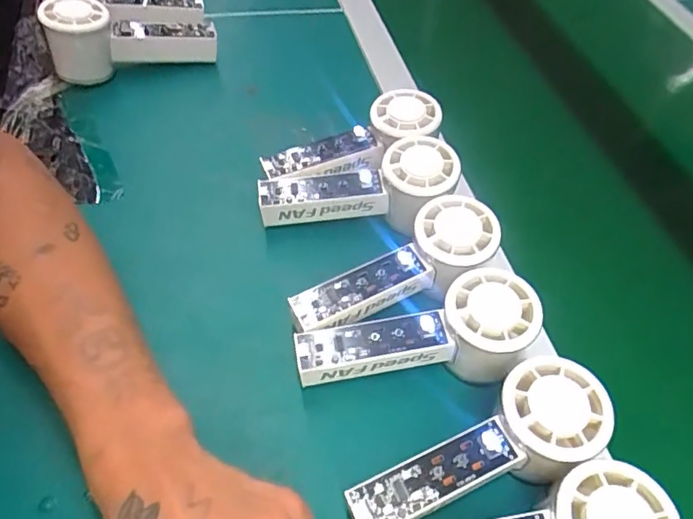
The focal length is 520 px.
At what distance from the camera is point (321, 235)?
41.2 cm

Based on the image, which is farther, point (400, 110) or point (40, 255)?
point (400, 110)

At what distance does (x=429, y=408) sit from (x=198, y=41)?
0.408 metres

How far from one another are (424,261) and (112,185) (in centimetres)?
25.8

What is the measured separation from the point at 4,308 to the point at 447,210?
27.7cm

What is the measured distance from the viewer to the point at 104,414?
26.7cm

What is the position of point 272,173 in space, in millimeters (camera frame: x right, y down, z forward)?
(-57, -66, 400)

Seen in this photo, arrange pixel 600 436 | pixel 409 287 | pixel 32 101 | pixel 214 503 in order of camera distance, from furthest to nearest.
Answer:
1. pixel 32 101
2. pixel 409 287
3. pixel 600 436
4. pixel 214 503

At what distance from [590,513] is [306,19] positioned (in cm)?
58.8

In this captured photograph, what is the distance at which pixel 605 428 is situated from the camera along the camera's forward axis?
277mm

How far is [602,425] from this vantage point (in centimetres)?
27.8

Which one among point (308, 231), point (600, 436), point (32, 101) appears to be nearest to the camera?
point (600, 436)

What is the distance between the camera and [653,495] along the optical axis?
0.259 m

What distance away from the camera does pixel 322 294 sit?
33.7cm

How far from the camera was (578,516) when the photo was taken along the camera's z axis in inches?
10.03

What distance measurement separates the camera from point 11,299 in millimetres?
295

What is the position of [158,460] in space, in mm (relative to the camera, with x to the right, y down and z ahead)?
(-94, 100, 261)

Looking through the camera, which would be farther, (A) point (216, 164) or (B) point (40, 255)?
(A) point (216, 164)

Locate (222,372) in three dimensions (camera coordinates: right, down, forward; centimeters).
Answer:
(-8.2, 7.5, 34.7)

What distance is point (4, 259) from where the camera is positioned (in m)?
0.298

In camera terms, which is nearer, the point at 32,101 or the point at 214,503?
the point at 214,503

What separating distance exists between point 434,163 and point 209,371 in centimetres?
21.6

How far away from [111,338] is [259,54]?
581 millimetres
